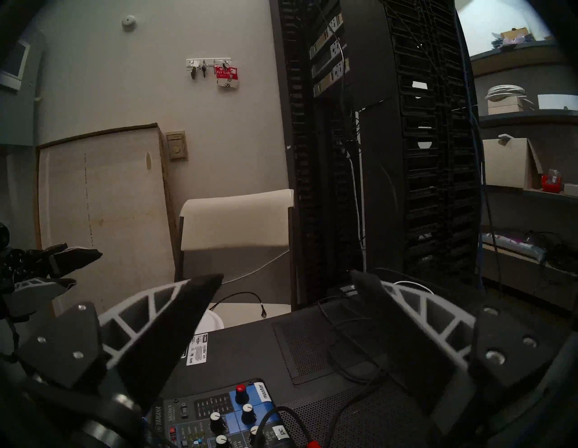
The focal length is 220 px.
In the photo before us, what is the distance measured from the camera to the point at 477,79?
1100 mm

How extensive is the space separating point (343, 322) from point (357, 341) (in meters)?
0.047

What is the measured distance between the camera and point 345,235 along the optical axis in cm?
118.9

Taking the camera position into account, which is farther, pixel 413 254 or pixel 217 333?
pixel 413 254

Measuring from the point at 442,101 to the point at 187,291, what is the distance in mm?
619

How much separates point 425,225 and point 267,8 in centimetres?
133.7

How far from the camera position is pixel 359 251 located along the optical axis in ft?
4.119

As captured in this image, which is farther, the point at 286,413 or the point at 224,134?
the point at 224,134

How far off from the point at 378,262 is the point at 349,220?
2.117 ft

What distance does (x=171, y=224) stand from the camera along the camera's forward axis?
0.919 metres

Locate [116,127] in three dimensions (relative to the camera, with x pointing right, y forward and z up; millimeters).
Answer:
(-792, 905, 432)

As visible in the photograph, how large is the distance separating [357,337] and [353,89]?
1.792 feet

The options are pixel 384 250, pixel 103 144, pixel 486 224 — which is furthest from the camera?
pixel 486 224

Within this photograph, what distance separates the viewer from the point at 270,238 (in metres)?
0.817

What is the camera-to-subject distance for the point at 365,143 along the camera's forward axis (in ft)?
1.729

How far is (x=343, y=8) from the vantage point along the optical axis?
0.469 metres

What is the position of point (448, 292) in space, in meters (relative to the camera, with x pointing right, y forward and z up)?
(0.324, 0.395, -0.147)

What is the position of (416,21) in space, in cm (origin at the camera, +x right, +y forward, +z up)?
(29.7, 39.2, 45.0)

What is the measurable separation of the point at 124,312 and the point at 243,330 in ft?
1.137

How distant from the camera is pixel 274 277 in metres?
1.224

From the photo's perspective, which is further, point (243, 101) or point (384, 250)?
point (243, 101)

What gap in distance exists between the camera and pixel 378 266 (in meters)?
0.553

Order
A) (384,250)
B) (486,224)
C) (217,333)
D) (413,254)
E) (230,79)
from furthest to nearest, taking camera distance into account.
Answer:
(486,224) > (230,79) > (384,250) > (413,254) > (217,333)
